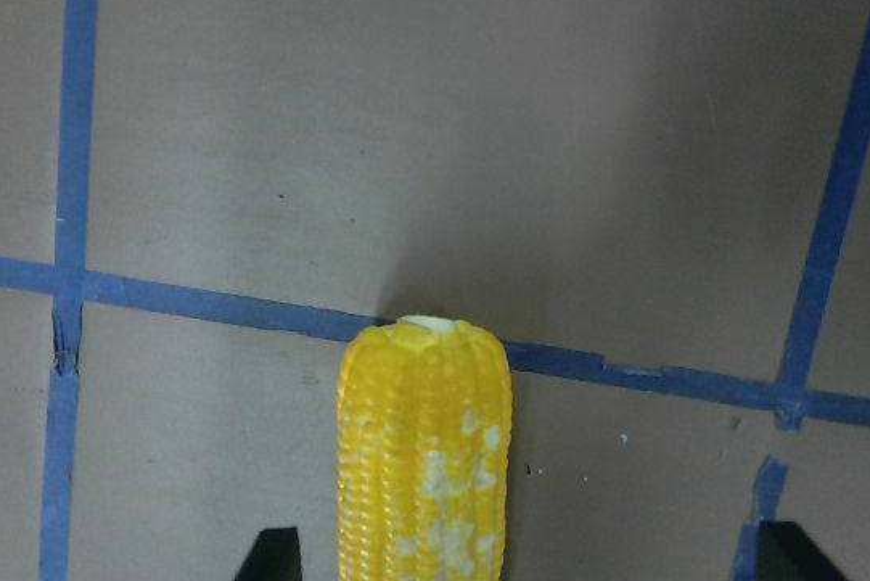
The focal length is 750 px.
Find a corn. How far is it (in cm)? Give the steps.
Location: (425, 380)
Opposite edges: (338, 486), (505, 486)
Span in pixels = 505 − 338 = 167 px
Actual span ≈ 4.8 cm
Depth = focal length × actual span ÷ span in pixels = 750 × 4.8 ÷ 167 = 21.6 cm
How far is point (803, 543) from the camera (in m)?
0.133
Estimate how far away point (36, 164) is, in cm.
23.4
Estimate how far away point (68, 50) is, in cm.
22.6
